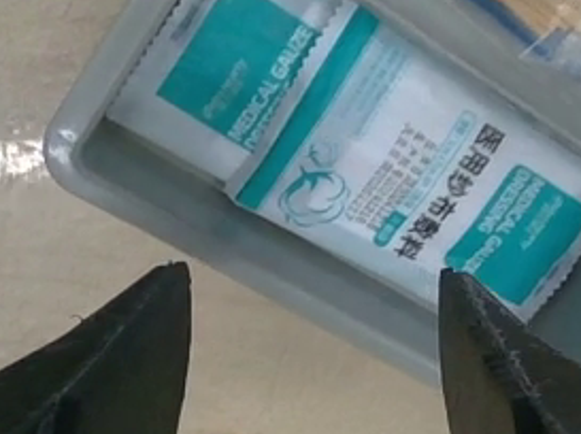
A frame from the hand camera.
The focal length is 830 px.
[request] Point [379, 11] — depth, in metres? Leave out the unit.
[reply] 0.194
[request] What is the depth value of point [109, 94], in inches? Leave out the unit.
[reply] 7.1
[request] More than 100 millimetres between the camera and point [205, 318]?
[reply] Yes.
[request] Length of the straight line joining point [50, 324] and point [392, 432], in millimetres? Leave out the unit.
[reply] 107
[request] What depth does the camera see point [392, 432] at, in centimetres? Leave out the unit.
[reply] 26.0
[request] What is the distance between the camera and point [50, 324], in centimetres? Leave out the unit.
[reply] 23.5
